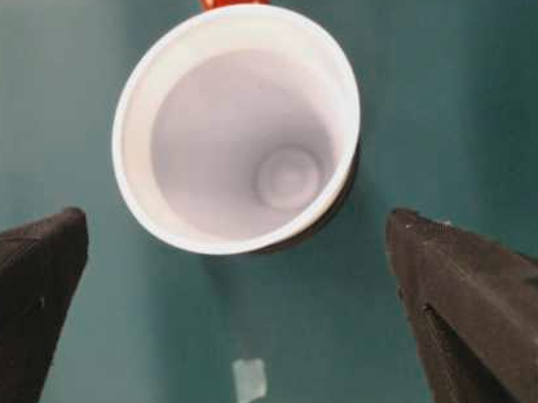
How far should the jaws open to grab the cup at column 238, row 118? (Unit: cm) 8 centimetres
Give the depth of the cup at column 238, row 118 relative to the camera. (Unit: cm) 29 centimetres
